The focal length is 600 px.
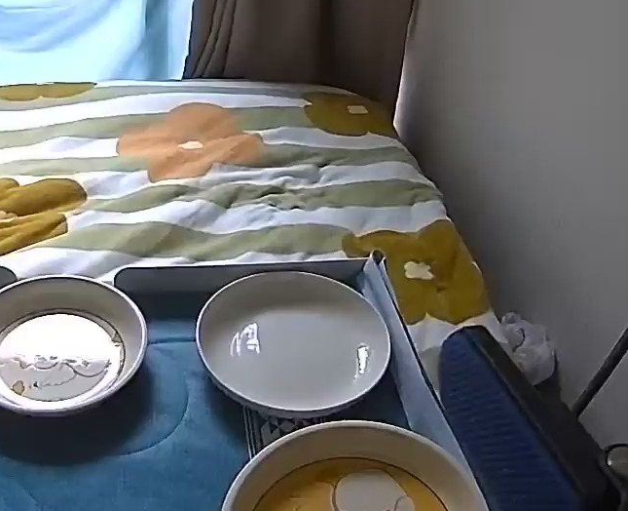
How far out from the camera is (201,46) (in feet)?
4.777

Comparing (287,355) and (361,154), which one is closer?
(287,355)

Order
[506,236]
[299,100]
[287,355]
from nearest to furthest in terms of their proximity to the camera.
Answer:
[287,355] → [506,236] → [299,100]

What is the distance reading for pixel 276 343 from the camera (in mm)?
562

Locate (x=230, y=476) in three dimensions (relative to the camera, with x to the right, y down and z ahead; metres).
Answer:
(-0.059, 0.177, 0.454)

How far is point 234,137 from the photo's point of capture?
46.81 inches

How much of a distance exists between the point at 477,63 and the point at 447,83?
0.130 m

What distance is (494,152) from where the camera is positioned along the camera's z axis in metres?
1.118

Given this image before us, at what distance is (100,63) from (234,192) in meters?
0.788

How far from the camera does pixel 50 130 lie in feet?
3.729

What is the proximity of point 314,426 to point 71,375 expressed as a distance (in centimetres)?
21.4

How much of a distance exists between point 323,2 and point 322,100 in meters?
0.324

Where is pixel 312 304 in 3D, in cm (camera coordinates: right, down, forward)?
(-0.1, 4.8, 59.3)

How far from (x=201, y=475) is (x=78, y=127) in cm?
92.6

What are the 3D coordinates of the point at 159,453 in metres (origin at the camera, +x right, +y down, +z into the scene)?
(-0.118, 0.163, 0.456)

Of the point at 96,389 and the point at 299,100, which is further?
the point at 299,100

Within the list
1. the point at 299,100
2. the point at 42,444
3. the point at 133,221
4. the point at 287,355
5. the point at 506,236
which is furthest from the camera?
the point at 299,100

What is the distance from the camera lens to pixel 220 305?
0.554m

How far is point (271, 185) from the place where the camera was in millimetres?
1093

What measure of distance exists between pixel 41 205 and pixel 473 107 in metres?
0.863

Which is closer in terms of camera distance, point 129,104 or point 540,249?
point 540,249

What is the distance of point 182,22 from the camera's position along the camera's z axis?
1.554m

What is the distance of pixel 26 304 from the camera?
1.723ft
